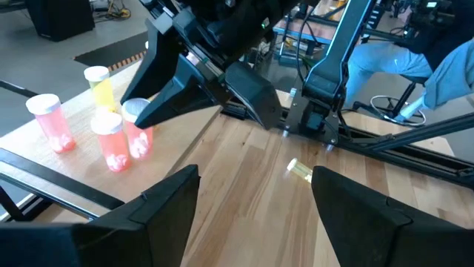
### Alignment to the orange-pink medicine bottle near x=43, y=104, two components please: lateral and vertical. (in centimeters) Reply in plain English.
Slide 20.5 centimetres to the left and 0.4 centimetres up.

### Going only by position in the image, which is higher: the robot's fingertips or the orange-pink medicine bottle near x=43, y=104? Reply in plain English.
In the image, the orange-pink medicine bottle near x=43, y=104 appears higher than the robot's fingertips.

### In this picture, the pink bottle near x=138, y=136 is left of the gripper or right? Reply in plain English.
I'm going with left.

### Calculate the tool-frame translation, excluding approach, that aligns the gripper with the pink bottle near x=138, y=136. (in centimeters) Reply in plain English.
In the tool frame, pointing the fingers straight at the pink bottle near x=138, y=136 calls for a shift of 11.6 centimetres to the left and 3.3 centimetres down.

